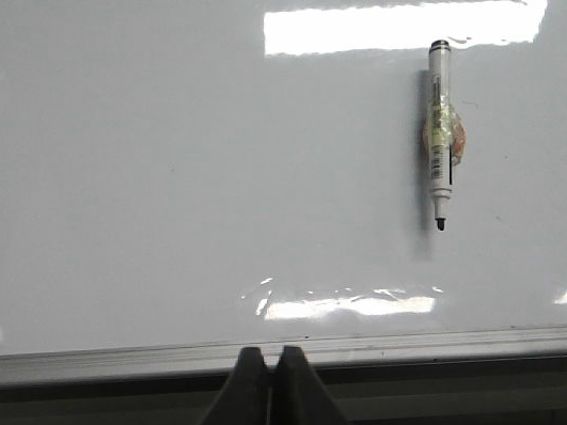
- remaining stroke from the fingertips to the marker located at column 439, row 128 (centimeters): 25.9
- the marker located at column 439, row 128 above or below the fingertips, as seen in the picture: above
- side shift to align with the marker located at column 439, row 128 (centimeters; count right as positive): +11.7
